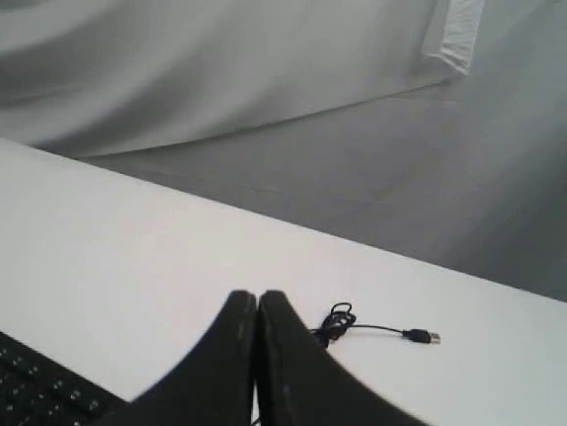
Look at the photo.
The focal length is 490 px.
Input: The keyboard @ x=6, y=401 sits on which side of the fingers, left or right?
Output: left
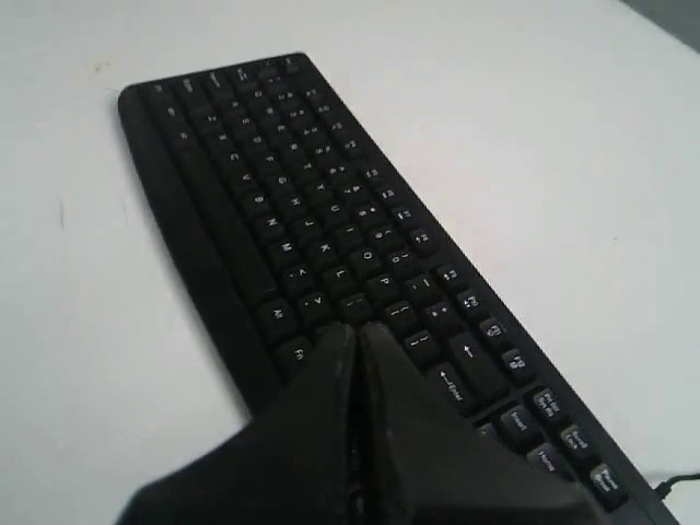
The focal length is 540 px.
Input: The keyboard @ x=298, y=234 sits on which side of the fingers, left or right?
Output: left
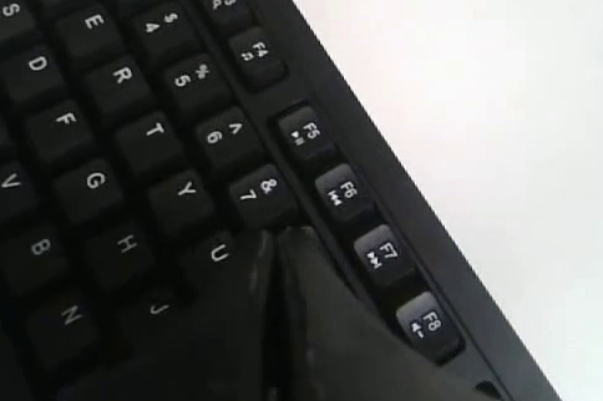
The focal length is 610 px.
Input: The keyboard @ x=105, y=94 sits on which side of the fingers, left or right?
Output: left
